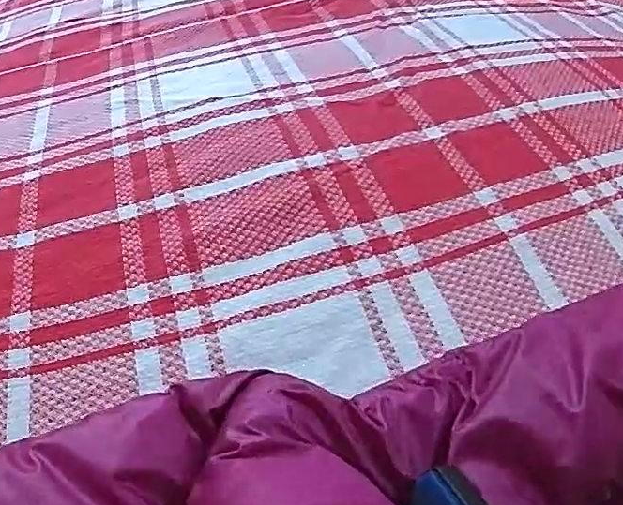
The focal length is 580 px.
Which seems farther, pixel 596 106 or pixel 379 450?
pixel 596 106

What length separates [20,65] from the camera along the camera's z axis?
0.296 meters

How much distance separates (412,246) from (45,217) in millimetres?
128

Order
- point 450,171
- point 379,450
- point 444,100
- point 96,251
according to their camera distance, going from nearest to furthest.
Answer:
point 379,450
point 96,251
point 450,171
point 444,100

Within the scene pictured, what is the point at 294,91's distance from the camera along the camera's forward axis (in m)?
0.253

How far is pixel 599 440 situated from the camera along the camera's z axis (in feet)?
0.375

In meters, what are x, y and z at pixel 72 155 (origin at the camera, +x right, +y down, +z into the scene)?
(-0.096, -0.041, 0.220)

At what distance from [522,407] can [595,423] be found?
0.020m

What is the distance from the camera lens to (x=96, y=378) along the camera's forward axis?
0.469ft

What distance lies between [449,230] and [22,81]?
0.782ft

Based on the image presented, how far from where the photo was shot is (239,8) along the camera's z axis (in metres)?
0.335

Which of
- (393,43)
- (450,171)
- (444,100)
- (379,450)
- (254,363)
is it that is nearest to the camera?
(379,450)

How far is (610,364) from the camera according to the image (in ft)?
0.410

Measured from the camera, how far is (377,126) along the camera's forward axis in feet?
0.757

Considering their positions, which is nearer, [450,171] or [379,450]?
[379,450]

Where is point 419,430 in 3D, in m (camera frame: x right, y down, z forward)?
(0.024, 0.036, 0.116)

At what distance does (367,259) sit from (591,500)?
96mm

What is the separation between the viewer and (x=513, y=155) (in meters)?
0.219

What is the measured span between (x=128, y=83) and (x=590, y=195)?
214mm

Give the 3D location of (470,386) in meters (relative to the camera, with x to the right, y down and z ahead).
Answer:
(0.037, 0.029, 0.124)

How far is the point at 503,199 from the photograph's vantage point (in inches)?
7.83

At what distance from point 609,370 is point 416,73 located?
0.182m
